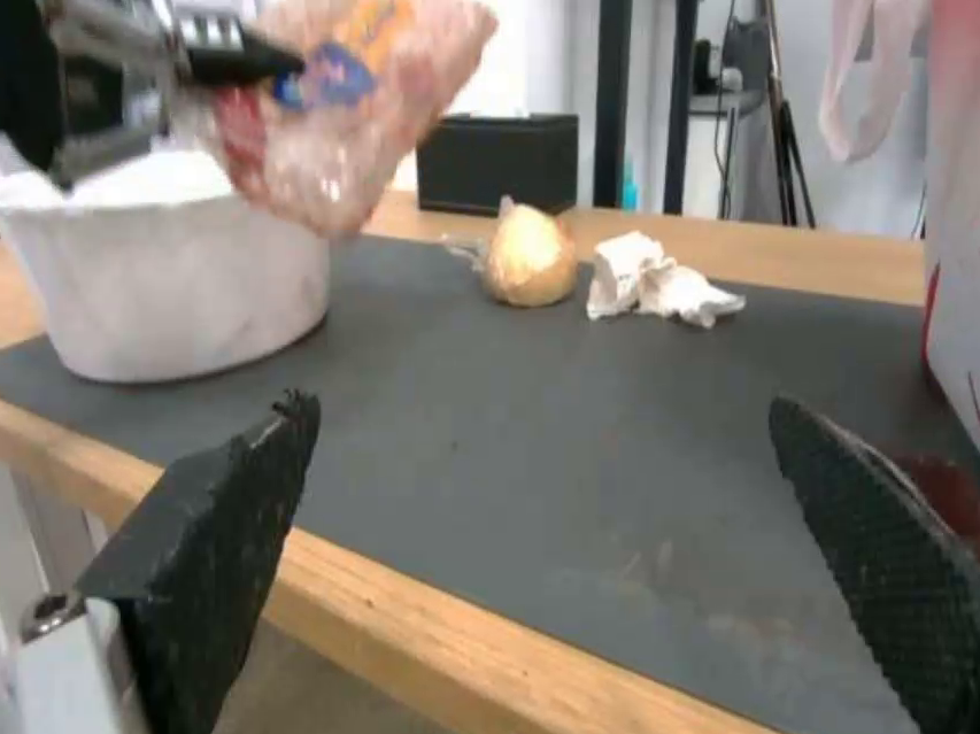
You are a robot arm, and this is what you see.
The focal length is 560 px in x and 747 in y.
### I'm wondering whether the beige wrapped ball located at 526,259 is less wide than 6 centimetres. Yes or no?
No.

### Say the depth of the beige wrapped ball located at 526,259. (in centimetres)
45.7 centimetres.

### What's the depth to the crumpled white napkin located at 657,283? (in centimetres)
43.8 centimetres.

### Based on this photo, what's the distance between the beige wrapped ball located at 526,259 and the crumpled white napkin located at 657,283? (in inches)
4.2 inches.

